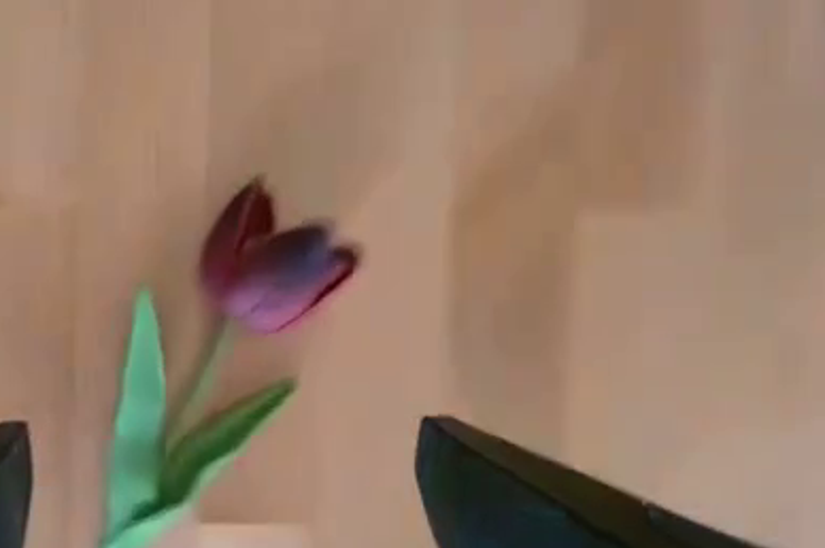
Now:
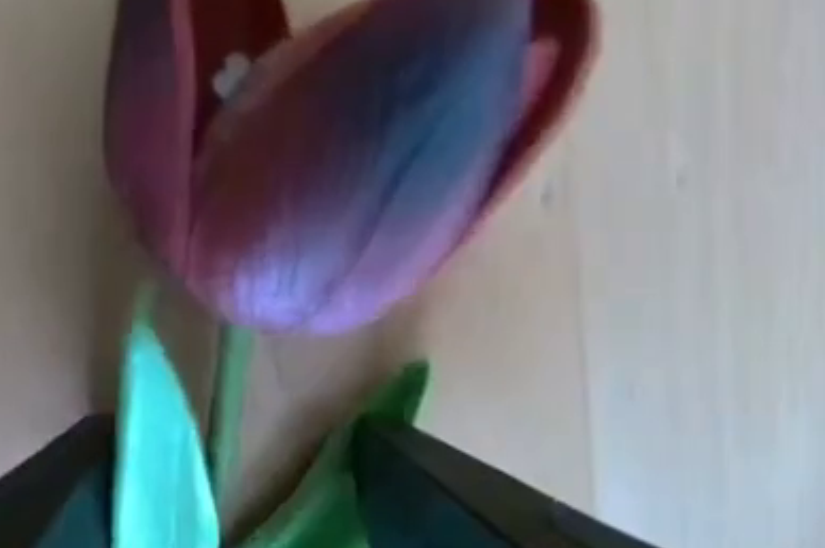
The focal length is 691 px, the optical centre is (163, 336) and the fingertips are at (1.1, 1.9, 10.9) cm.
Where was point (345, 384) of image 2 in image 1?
[264, 375]
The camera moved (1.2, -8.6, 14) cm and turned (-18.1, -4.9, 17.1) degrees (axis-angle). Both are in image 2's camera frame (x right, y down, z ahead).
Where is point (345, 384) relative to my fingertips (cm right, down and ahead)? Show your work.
In image 1: (264, 375)
Lens distortion: small
With the camera's turn undone = (264, 375) rotated by (18.1, 4.9, -17.1) degrees = (304, 111)
Disparity in y = 111 - 384 = -273 px
Pixels from centre = 111 - 336 = -225 px
Depth = (focal length * move down - pixels from centre * move ahead) / disparity = (691 * (-8.6) - (-225) * 14) / (-273) = (-5942.6 - (-3150)) / (-273) = -2792.6 / (-273) = 10.2 cm
Right of the camera = (x - centre x) * depth / focal length = (345 - 163) * 10.2 / 691 = 2.7 cm
Down from the camera = (y - centre y) * depth / focal length = (384 - 336) * 10.2 / 691 = 0.7 cm
From the fingertips = (right, down, depth) - fingertips = (2.7, 0.7, 10.2) - (1.1, 1.9, 10.9) = (1.6, -1.2, -0.7) cm
Between the fingers? maybe
